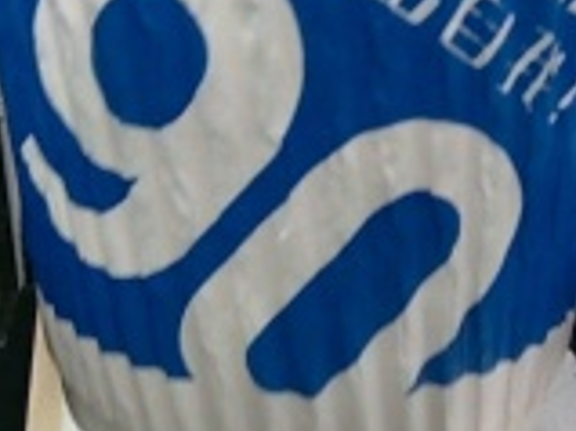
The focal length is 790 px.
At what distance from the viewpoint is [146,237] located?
0.239ft

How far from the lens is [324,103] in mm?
66

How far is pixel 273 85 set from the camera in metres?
0.065

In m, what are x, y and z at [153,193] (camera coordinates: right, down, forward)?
(-0.012, -0.002, 0.071)

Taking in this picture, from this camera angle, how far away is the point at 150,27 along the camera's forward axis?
0.064m

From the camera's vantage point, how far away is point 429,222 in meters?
0.072

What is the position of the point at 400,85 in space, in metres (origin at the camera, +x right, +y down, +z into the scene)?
(0.009, -0.011, 0.066)

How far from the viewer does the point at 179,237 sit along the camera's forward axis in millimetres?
72

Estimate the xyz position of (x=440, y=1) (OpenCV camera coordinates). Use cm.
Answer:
(1.2, -1.7, 6.3)

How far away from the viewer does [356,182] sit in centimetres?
7.0

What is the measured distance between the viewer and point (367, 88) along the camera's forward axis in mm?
66

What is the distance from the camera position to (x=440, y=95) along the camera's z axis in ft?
0.220
